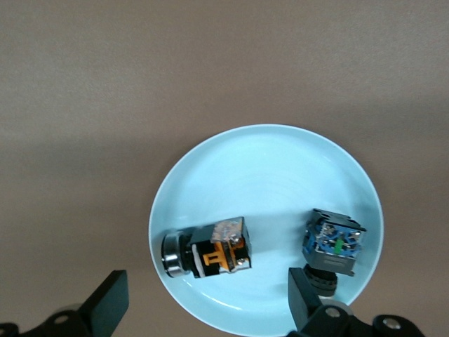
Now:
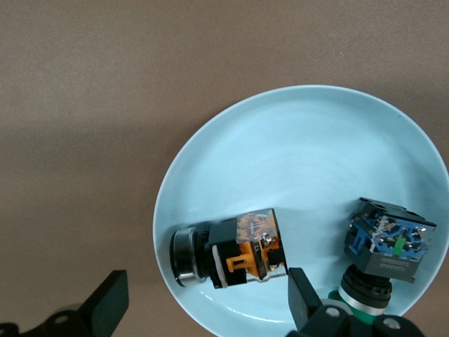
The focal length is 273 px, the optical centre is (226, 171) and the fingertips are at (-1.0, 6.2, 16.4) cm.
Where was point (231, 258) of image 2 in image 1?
[206, 254]
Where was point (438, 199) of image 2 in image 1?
[372, 210]
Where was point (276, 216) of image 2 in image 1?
[245, 223]
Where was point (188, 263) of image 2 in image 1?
[175, 259]
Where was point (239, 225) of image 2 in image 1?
[215, 229]
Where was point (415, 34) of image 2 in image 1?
[348, 84]
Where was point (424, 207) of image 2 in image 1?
[363, 216]
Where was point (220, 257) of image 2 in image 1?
[199, 253]
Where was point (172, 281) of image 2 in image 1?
[164, 274]
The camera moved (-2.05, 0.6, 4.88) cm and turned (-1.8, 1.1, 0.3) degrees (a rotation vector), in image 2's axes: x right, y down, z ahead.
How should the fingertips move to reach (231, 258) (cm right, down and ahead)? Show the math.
Same point in image 1: (206, 254)
Lens distortion: small
Corrected for the turn = (206, 254) rotated by (1.8, -1.1, -0.3) degrees = (201, 245)
Disparity in x = 201 - 231 = -30 px
Pixels from centre = 201 - 226 = -25 px
Depth = (focal length * move right - pixels from centre * move ahead) / disparity = (273 * (-2.05) - (-25) * 4.88) / (-30) = (-559.65 - (-122)) / (-30) = -437.65 / (-30) = 14.6 cm
Right of the camera = (x - centre x) * depth / focal length = (231 - 226) * 14.6 / 273 = 0.3 cm
Down from the camera = (y - centre y) * depth / focal length = (258 - 171) * 14.6 / 273 = 4.7 cm
From the fingertips = (right, down, depth) - fingertips = (0.3, 4.7, 14.6) - (-1.0, 6.2, 16.4) = (1.3, -1.5, -1.8) cm
Would closing now pinch that exact spot? maybe
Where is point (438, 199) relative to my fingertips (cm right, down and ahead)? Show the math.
Same point in image 1: (372, 210)
Lens distortion: small
Corrected for the turn = (372, 210) rotated by (1.8, -1.1, -0.3) degrees = (365, 200)
Disparity in x = 365 - 438 = -73 px
Pixels from centre = 365 - 226 = 139 px
Depth = (focal length * move right - pixels from centre * move ahead) / disparity = (273 * (-2.05) - 139 * 4.88) / (-73) = (-559.65 - 678.32) / (-73) = -1237.97 / (-73) = 17.0 cm
Right of the camera ≈ 13.4 cm
Down from the camera ≈ 1.8 cm
From the fingertips = (right, down, depth) - fingertips = (13.4, 1.8, 17.0) - (-1.0, 6.2, 16.4) = (14.4, -4.4, 0.6) cm
Would closing now pinch that exact spot? no
